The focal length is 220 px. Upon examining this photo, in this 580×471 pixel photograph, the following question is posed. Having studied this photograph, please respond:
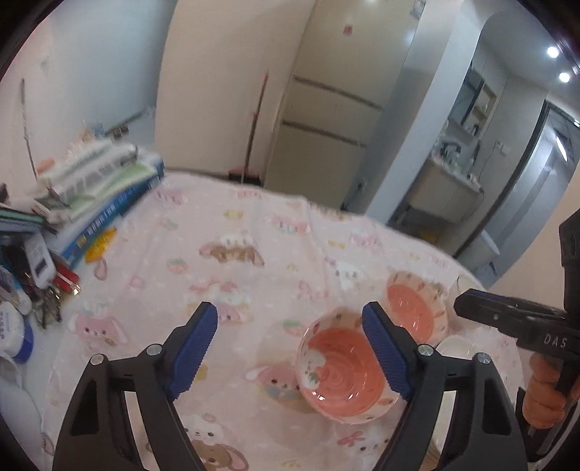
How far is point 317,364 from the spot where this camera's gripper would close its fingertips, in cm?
13.8

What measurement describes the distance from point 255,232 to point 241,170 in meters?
1.259

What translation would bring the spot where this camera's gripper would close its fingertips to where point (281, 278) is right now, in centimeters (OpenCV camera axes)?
(-1.1, 1.3, 17.8)

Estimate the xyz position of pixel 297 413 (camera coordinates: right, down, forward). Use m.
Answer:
(0.008, 0.176, 0.182)

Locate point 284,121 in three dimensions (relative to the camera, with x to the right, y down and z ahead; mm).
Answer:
(-29, -625, 1014)

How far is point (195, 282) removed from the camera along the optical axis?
0.261 metres

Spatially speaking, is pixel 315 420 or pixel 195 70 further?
pixel 195 70

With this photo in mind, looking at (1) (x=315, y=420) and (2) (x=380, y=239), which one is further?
(2) (x=380, y=239)

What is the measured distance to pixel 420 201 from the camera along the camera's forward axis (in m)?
1.500

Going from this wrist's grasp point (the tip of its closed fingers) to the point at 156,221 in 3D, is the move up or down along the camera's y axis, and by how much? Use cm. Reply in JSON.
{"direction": "up", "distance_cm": 7.1}

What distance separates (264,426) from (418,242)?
529 mm

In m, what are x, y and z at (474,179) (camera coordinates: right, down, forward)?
(1.721, -0.608, 1.479)

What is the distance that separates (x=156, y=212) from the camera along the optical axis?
0.320 meters

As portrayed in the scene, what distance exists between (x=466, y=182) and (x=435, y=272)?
1584 mm

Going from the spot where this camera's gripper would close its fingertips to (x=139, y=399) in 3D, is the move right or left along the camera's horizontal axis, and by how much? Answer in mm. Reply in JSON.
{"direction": "left", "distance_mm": 46}

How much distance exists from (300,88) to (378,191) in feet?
2.873

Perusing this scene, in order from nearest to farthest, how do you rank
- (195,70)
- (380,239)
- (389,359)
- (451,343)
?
(389,359), (451,343), (380,239), (195,70)

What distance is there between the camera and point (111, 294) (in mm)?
203

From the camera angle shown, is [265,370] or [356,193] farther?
[356,193]

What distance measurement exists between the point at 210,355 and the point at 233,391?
0.045 m

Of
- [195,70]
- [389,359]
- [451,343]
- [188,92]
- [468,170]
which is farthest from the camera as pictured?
[468,170]

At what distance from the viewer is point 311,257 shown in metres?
0.354

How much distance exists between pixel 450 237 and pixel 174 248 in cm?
250.6

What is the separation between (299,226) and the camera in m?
0.404

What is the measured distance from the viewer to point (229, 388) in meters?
0.185

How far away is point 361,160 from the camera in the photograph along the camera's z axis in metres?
1.184

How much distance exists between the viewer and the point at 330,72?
825mm
